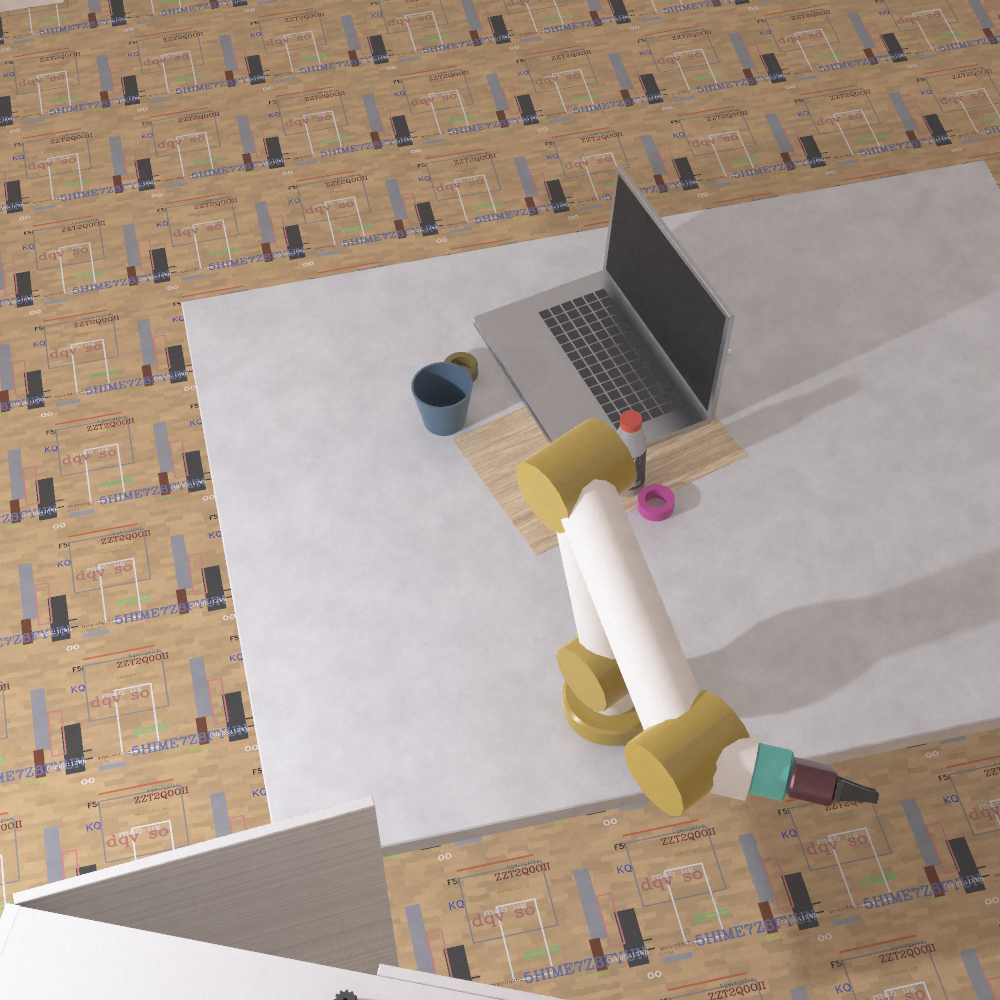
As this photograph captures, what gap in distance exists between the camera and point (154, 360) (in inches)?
155.21

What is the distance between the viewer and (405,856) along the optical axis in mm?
3272

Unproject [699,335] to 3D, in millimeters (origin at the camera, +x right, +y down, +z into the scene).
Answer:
(284, -234, 2930)

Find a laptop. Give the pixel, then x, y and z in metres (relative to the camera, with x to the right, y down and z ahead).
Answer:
(619, 334), at (0.179, -0.248, 3.089)

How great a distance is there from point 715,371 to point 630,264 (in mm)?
256

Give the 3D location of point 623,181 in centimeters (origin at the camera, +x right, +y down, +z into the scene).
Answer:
(18.0, -46.5, 301.0)

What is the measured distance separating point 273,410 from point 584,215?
51.44 inches

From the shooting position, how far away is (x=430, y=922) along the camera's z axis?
320.0 centimetres

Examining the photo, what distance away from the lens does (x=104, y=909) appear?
2.374 metres

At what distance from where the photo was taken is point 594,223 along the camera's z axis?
13.582 ft

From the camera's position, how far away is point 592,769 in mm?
2643

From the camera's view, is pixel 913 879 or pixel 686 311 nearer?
pixel 686 311

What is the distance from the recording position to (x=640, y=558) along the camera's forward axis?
2.332 m

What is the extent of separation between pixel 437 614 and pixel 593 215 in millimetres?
1562

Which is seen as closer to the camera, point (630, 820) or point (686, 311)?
point (686, 311)

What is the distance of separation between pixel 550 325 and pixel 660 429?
0.259 m

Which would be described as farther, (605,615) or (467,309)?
(467,309)

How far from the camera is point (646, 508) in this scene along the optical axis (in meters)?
2.876
